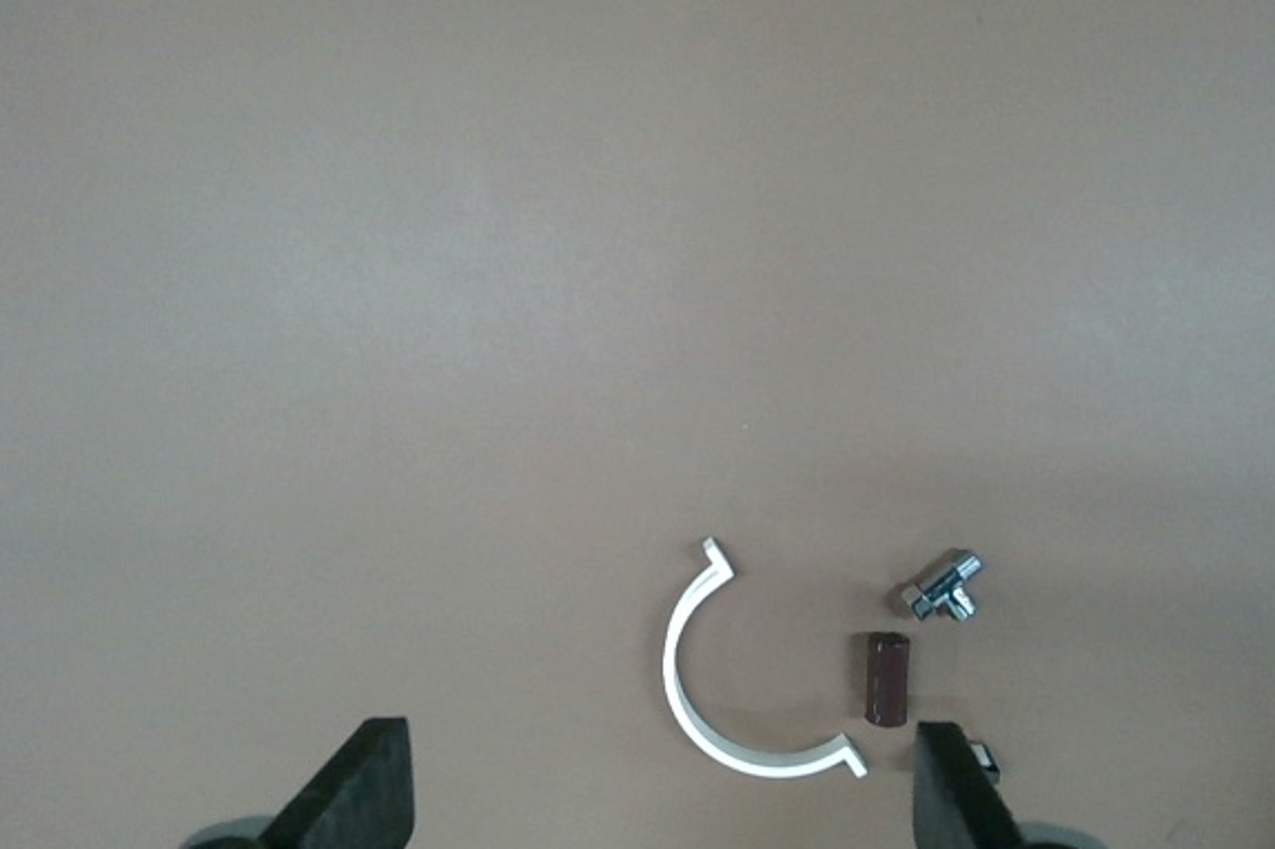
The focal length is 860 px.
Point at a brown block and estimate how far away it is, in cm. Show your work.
Position in the image: (888, 677)
Opposite edges: (886, 632), (886, 728)
Size in pixels = 728 - 632 = 96 px
Actual size: about 6.7 cm
Distance = focal length * actual size / size in pixels = 860 * 6.7 / 96 = 60.0 cm
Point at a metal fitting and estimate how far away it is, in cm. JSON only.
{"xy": [943, 590], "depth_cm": 59.9}
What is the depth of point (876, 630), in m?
0.620
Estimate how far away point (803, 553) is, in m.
0.615
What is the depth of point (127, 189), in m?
0.588
